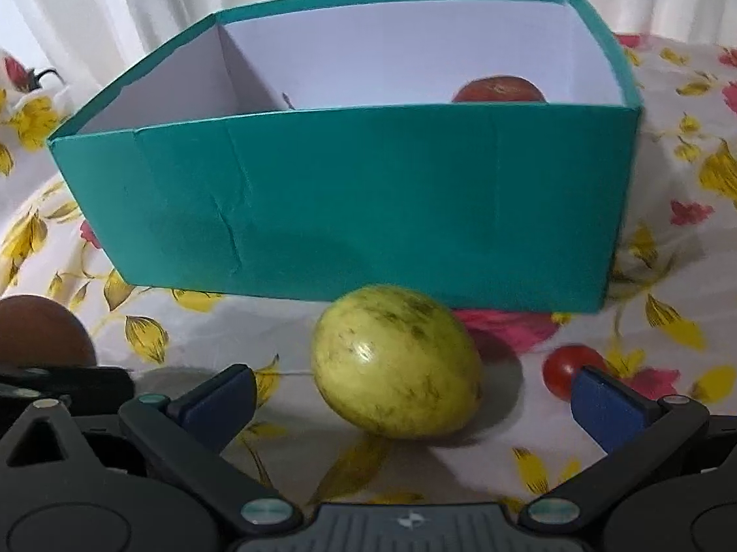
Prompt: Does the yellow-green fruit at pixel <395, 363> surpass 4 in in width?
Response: nope

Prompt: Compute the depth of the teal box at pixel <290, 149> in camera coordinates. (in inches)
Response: It's 7.1 in away.

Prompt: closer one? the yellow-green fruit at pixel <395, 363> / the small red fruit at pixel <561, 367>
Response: That's the yellow-green fruit.

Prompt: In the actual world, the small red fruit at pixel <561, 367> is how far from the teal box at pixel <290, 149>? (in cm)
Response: ~13.7 cm

